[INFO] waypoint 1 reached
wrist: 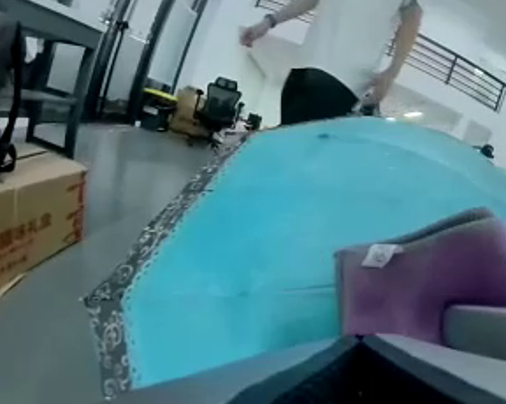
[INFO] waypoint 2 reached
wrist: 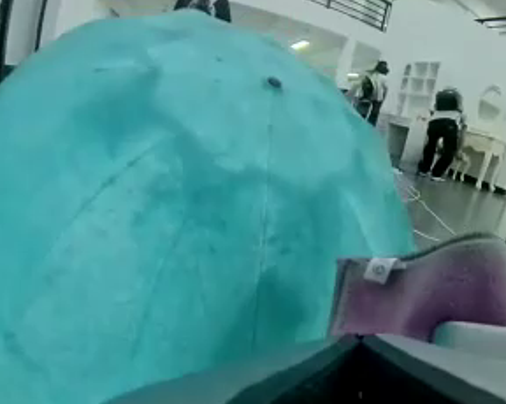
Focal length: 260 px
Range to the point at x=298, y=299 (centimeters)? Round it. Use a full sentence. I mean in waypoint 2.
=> The point at x=298, y=299 lies at roughly 26 centimetres from the camera.
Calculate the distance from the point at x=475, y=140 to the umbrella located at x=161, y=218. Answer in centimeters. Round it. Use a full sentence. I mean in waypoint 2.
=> A string stretched from the point at x=475, y=140 to the umbrella located at x=161, y=218 would measure 403 centimetres.
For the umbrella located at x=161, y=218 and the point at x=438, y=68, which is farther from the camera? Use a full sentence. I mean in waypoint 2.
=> As for the umbrella located at x=161, y=218 and the point at x=438, y=68, the farther away is the point at x=438, y=68.
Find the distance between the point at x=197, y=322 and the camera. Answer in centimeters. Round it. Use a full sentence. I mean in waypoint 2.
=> The camera sees the point at x=197, y=322 at a depth of 23 centimetres.
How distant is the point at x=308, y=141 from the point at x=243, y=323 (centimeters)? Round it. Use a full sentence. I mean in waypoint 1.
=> Going straight from the point at x=243, y=323 to the point at x=308, y=141 covers 25 centimetres.
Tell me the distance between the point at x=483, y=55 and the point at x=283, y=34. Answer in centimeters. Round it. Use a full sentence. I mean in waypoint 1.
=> The distance from the point at x=483, y=55 to the point at x=283, y=34 is 465 centimetres.
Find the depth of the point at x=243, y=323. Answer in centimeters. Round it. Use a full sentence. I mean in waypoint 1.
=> The point at x=243, y=323 is at a depth of 20 centimetres.
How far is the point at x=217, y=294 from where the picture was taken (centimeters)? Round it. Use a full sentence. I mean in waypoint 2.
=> The distance from the camera to the point at x=217, y=294 comes out to 23 centimetres.
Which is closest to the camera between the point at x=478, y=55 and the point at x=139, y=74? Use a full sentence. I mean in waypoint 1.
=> In the depth comparison of the point at x=478, y=55 and the point at x=139, y=74, the closer one is the point at x=139, y=74.
